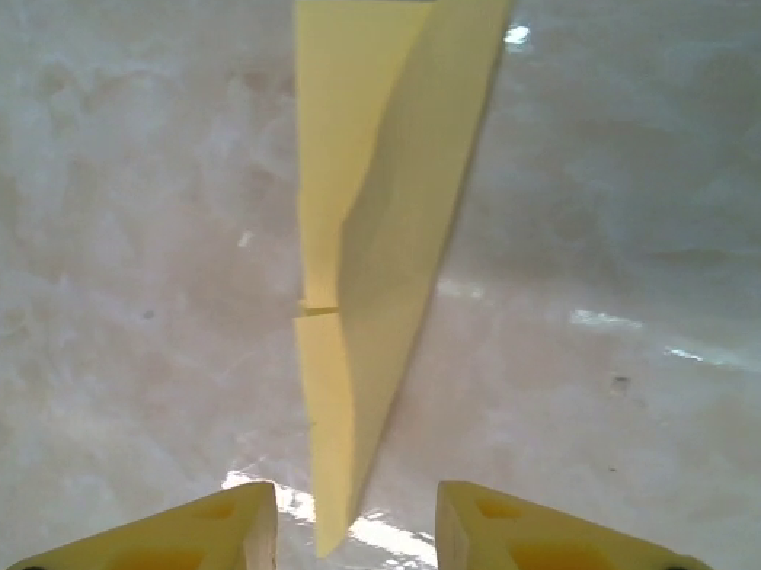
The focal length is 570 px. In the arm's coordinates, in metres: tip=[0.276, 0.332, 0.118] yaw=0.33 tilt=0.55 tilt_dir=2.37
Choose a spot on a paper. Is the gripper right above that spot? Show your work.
Paper: at (393, 74)
Where the gripper would land: (440, 402)
Gap right in the image: about -0.015 m
Gap up in the image: about 0.116 m
Image right, in the arm's axes = (cos(yaw), sin(yaw)) = (cos(0.33), sin(0.33)) = (0.946, 0.324)
Image up, in the arm's axes = (-sin(yaw), cos(yaw)) = (-0.324, 0.946)
Move = gap right * image right + gap up * image up = -0.015 * (0.946, 0.324) + 0.116 * (-0.324, 0.946) = (-0.052, 0.105) m
Goal = tip + move = (0.276, 0.332) + (-0.052, 0.105) = (0.224, 0.437) m
Distance to move = sqrt((-0.052)^2 + 0.105^2) = 0.117 m
Lined up (within 0.02 m)? 0.117 >= 0.02, so no
